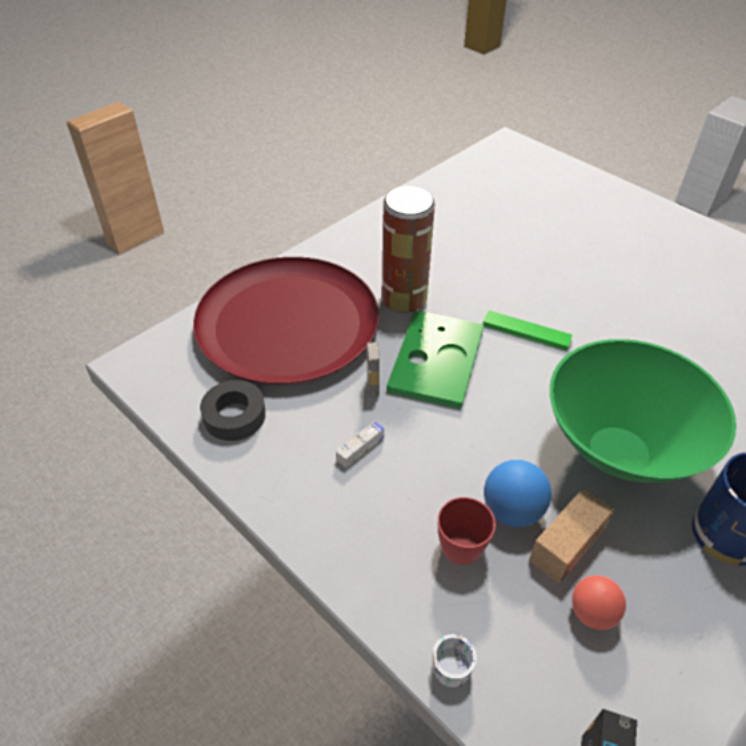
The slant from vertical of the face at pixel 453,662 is 90 degrees.
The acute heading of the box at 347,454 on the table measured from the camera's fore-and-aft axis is 44 degrees.
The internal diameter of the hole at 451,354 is 1.2 inches.
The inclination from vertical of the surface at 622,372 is 34 degrees.
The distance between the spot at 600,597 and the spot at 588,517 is 2.8 inches.
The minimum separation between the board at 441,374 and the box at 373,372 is 0.3 inches.
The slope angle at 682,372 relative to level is 64 degrees.
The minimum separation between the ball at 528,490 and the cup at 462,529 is 0.4 inches.
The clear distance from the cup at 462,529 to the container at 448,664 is 2.5 inches.
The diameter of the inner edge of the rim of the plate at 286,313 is 7.8 inches.
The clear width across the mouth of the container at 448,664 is 1.0 inches.
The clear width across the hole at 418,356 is 0.8 inches.
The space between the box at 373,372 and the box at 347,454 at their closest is 1.6 inches.
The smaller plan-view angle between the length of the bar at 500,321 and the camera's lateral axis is 24 degrees.
